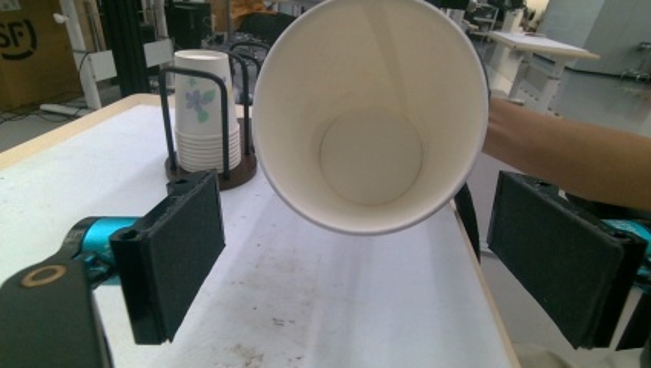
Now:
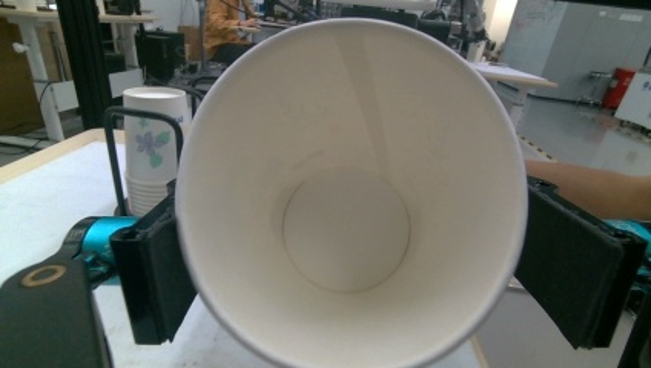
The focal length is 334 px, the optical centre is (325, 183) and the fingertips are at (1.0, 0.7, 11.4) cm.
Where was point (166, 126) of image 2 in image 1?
[213, 85]
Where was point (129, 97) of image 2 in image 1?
[180, 58]
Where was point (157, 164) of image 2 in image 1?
[204, 120]
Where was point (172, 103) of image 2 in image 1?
[218, 64]
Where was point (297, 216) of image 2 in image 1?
[331, 145]
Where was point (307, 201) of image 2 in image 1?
[344, 135]
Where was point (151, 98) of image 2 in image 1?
[199, 60]
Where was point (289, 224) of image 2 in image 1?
[325, 151]
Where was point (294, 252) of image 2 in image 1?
[328, 173]
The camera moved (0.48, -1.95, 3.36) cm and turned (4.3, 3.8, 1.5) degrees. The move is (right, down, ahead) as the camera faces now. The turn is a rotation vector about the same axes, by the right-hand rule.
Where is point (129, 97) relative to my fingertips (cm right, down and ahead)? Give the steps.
Same point in image 1: (180, 58)
Lens distortion: small
With the camera's turn undone = (180, 58) rotated by (-4.3, -3.8, -1.5) degrees = (154, 87)
Shift in x = 154 - 129 = 25 px
Pixels from centre = 154 - 325 = -171 px
Depth = (focal length * move right - pixels from centre * move ahead) / shift = (334 * 0.48 - (-171) * 3.36) / 25 = (160.32 - (-574.56)) / 25 = 734.88 / 25 = 29.4 cm
Right of the camera ≈ -17.4 cm
Down from the camera ≈ -7.7 cm
From the fingertips = (right, down, depth) - fingertips = (-17.4, -7.7, 29.4) - (1.0, 0.7, 11.4) = (-18.4, -8.4, 18.0) cm
Is that point where the fingertips would close? no
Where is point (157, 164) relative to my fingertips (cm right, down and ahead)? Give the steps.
Same point in image 1: (204, 120)
Lens distortion: small
With the camera's turn undone = (204, 120) rotated by (-4.3, -3.8, -1.5) degrees = (178, 148)
Shift in x = 178 - 157 = 21 px
Pixels from centre = 178 - 325 = -147 px
Depth = (focal length * move right - pixels from centre * move ahead) / shift = (334 * 0.48 - (-147) * 3.36) / 21 = (160.32 - (-493.92)) / 21 = 654.24 / 21 = 31.2 cm
Right of the camera ≈ -15.9 cm
Down from the camera ≈ -1.8 cm
From the fingertips = (right, down, depth) - fingertips = (-15.9, -1.8, 31.2) - (1.0, 0.7, 11.4) = (-16.9, -2.5, 19.8) cm
Is that point where the fingertips would close? no
